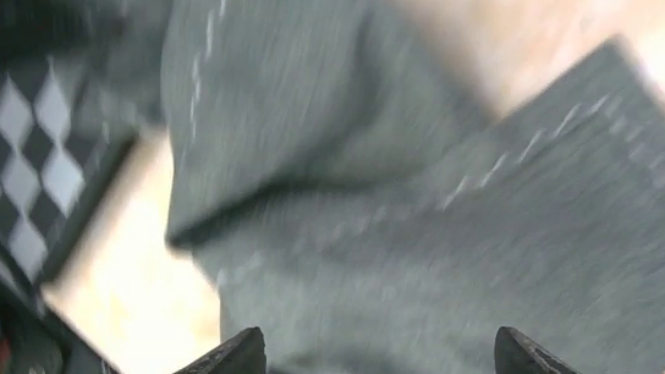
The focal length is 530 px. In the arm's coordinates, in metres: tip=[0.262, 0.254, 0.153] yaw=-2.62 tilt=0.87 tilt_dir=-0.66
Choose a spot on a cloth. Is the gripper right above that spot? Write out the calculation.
Cloth: at (395, 223)
Going straight down, the gripper lands at: (497, 283)
Gap right in the image ≈ -0.058 m
Gap up in the image ≈ 0.032 m
Image right, in the arm's axes = (cos(yaw), sin(yaw)) = (cos(-2.62), sin(-2.62)) = (-0.867, -0.498)
Image up, in the arm's axes = (-sin(yaw), cos(yaw)) = (0.498, -0.867)
Move = gap right × image right + gap up × image up = -0.058 × (-0.867, -0.498) + 0.032 × (0.498, -0.867) = (0.066, 0.001) m
New position = tip + move = (0.262, 0.254) + (0.066, 0.001) = (0.328, 0.255) m
Distance to move = √(0.066² + 0.001²) = 0.066 m
Lined up (within 0.02 m)? 0.066 ≥ 0.02, so no
